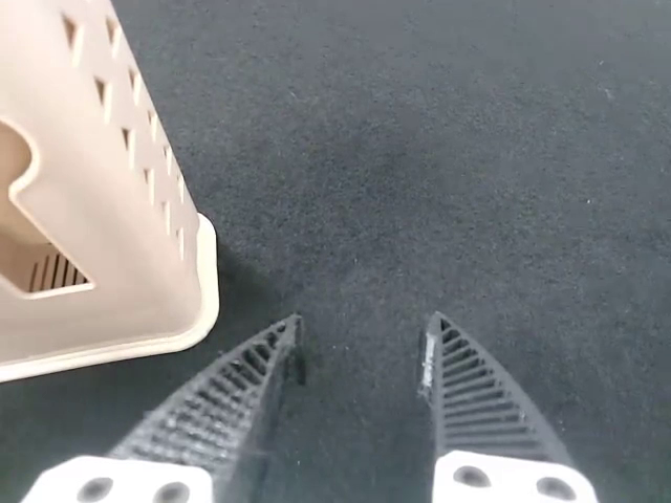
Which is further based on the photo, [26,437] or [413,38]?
[413,38]

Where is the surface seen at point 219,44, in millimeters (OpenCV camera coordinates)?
(-65, -119, 282)

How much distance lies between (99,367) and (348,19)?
234mm

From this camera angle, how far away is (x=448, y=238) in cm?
20.7

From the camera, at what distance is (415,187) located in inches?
8.74

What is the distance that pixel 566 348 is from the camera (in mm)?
180

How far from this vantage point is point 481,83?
0.26 metres

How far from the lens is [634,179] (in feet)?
0.72

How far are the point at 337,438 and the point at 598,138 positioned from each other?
18.6 cm

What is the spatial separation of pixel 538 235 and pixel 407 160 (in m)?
0.07

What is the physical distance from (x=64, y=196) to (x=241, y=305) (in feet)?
0.31

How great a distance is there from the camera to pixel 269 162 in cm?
23.4

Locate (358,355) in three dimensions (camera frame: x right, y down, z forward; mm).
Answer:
(11, 42, 183)

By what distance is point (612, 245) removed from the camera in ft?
0.66

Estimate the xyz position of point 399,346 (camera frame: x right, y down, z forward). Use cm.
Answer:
(2.7, 3.9, 18.3)

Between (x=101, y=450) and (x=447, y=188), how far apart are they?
0.576ft

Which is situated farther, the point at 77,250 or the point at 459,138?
the point at 459,138

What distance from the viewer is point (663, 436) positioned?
163mm

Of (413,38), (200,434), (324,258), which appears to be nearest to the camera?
(200,434)

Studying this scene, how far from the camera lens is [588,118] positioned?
239 millimetres

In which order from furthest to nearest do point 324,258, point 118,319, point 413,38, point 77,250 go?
point 413,38, point 324,258, point 118,319, point 77,250

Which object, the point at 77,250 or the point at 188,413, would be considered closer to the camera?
the point at 188,413

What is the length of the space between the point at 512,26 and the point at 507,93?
0.184 ft
